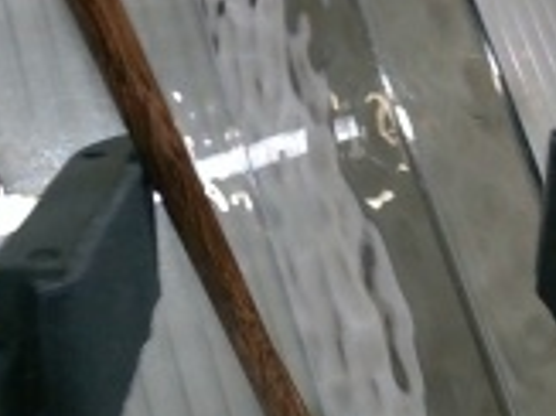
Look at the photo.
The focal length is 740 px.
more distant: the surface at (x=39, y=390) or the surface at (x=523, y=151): surface at (x=523, y=151)
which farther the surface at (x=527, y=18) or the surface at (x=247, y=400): surface at (x=527, y=18)
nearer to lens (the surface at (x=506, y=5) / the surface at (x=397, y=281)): surface at (x=397, y=281)
